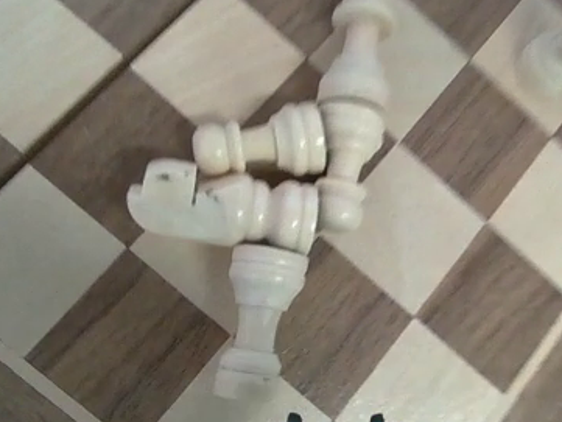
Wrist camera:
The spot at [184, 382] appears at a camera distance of 13.2 cm.
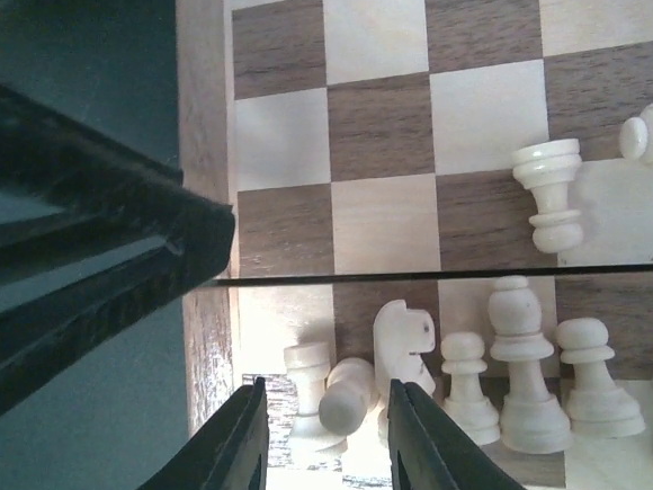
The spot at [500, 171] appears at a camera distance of 12.4 cm.
